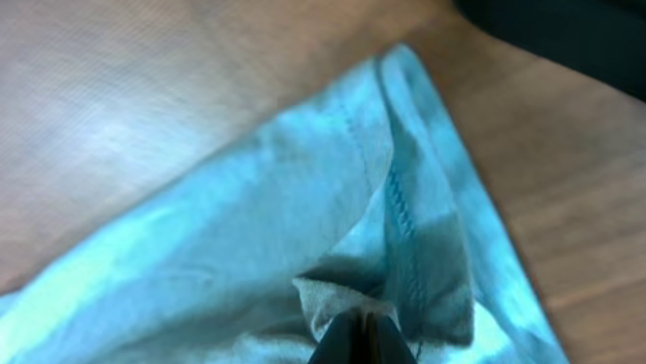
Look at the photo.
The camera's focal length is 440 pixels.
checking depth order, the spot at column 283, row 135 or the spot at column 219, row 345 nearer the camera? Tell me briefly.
Going with the spot at column 283, row 135.

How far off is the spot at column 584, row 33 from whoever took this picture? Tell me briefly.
I'd estimate 0.128 meters.

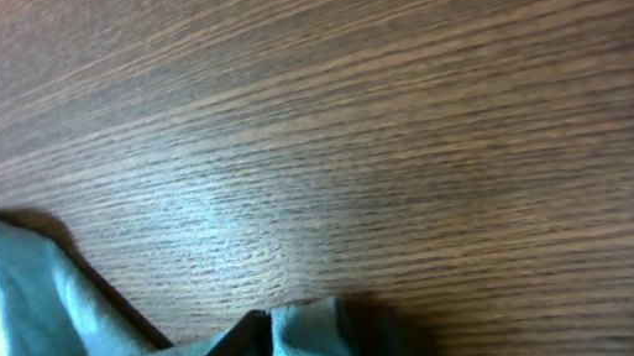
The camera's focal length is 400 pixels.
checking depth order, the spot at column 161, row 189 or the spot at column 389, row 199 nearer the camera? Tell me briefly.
Going with the spot at column 389, row 199.

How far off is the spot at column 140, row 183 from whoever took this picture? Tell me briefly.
I'd estimate 0.132 meters.

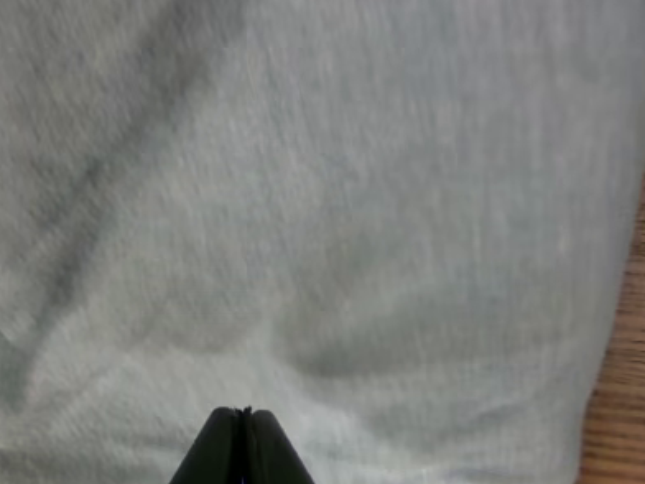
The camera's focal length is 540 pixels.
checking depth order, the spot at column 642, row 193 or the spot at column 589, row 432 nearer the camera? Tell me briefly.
Going with the spot at column 642, row 193.

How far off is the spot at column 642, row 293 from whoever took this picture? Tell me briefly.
I'd estimate 0.117 meters.

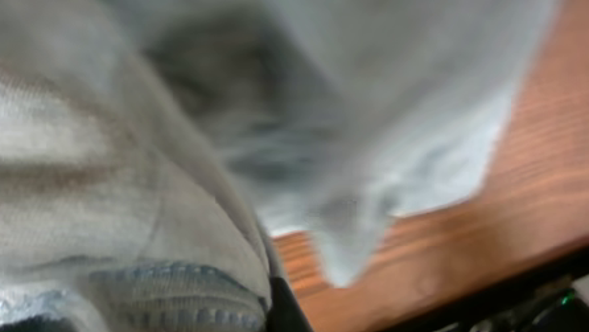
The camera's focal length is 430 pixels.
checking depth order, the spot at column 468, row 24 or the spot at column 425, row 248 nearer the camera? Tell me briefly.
Going with the spot at column 468, row 24.

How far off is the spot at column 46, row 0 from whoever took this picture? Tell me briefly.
I'd estimate 0.132 meters.

